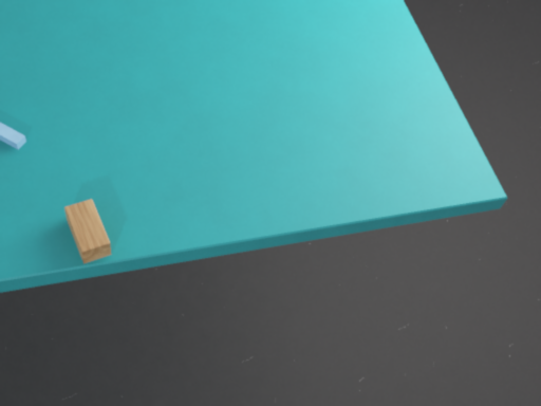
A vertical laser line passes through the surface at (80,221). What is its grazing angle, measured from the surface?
90 deg
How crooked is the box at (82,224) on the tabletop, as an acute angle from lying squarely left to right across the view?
64 deg
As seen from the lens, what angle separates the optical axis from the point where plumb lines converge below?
35 deg
